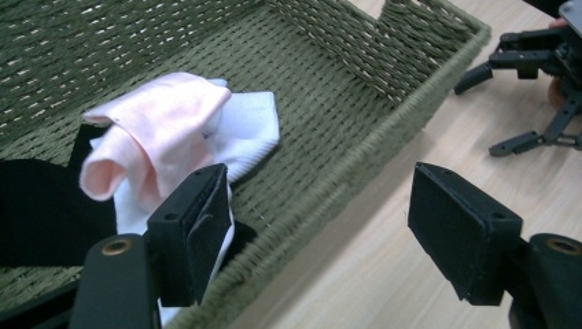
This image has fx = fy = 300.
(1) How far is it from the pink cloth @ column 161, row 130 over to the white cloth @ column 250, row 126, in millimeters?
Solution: Roughly 95 mm in a straight line.
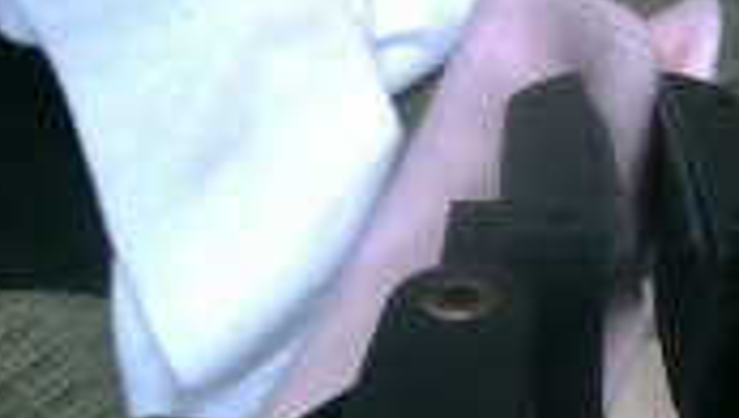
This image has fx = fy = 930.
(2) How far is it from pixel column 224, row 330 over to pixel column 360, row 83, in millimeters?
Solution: Roughly 76 mm in a straight line.
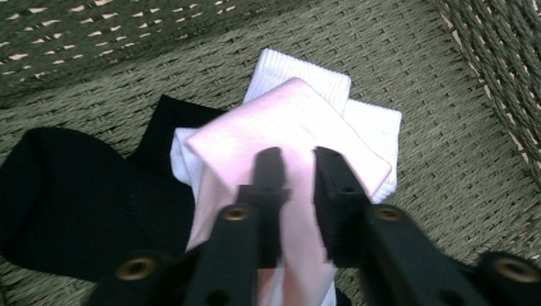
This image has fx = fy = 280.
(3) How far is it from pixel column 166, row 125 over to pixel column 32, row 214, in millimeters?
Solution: Roughly 87 mm in a straight line.
